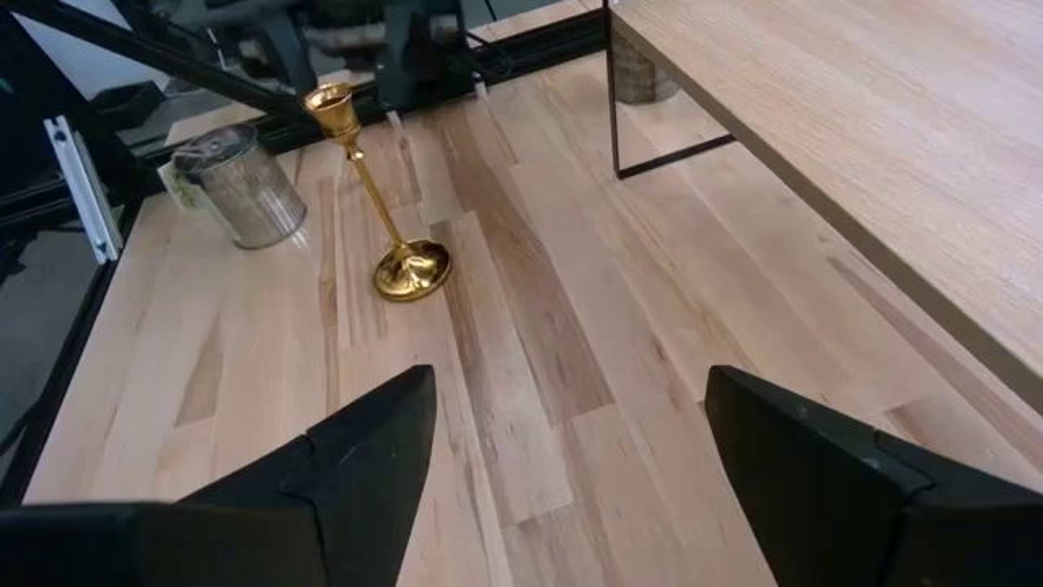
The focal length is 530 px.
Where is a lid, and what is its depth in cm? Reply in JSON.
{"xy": [215, 147], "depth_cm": 47.3}
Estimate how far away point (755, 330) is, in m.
0.350
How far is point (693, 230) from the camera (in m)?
0.421
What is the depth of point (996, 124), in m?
0.221
